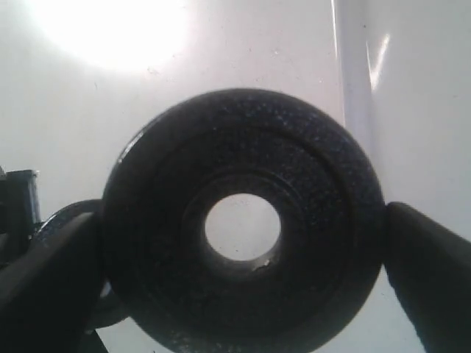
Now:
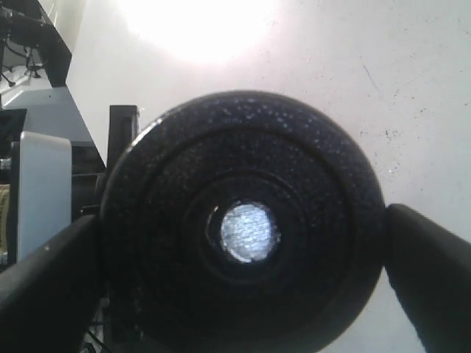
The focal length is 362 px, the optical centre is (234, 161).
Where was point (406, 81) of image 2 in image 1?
hidden
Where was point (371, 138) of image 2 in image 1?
hidden
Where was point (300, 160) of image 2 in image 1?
moved
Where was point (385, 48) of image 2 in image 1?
hidden
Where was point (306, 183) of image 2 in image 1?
moved
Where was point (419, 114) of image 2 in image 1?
hidden
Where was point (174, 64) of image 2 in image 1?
[76, 110]
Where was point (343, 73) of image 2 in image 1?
hidden
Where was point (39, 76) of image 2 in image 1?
out of view
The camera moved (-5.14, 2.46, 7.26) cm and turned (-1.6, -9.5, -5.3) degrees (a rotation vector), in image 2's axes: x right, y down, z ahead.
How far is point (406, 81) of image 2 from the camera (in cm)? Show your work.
In image 1: hidden, so can't triangulate
Depth ≈ 25.3 cm
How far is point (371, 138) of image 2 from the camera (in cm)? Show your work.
In image 1: hidden, so can't triangulate
Depth ≈ 26.6 cm
